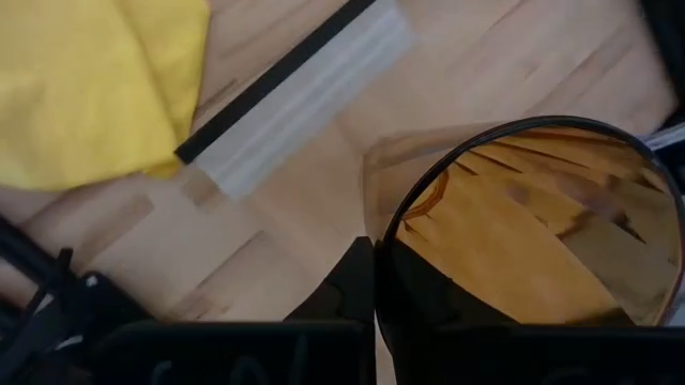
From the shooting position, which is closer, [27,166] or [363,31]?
[363,31]

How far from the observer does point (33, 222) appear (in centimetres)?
33.8

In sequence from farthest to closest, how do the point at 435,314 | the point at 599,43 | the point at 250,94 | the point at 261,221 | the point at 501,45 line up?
the point at 599,43 → the point at 501,45 → the point at 261,221 → the point at 250,94 → the point at 435,314

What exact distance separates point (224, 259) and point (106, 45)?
0.804 ft

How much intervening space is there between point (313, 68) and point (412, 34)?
0.300 feet

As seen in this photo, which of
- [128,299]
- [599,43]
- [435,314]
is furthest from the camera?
[599,43]

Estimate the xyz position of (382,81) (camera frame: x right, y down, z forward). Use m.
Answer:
(0.030, -0.093, 0.280)

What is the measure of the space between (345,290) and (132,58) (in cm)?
36.8

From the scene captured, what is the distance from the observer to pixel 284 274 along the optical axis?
1.389 ft

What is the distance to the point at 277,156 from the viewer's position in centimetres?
25.9

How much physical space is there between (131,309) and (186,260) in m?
0.07

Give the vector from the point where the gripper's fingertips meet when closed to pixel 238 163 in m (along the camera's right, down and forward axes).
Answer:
(-0.087, -0.043, 0.140)

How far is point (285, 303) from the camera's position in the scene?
427 mm

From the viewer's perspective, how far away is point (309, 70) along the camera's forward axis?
259 mm

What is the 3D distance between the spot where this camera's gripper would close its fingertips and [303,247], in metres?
0.17

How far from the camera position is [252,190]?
0.26 metres

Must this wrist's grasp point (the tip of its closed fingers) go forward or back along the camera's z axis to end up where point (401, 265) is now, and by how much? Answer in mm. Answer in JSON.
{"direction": "back", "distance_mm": 26}

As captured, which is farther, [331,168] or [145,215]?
[145,215]

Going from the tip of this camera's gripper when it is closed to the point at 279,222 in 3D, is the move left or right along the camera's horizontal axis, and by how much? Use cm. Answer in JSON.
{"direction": "left", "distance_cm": 6.0}

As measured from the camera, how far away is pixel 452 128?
1.011ft

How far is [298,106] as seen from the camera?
0.26 m

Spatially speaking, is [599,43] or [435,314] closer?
[435,314]

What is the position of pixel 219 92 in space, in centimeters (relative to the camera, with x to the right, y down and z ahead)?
(-13.7, -11.4, 37.9)

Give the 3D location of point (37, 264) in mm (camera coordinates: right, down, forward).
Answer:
(-294, 66, 328)

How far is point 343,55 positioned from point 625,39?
22.41 inches

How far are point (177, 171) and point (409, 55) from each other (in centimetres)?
26.6

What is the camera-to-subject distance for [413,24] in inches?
17.39
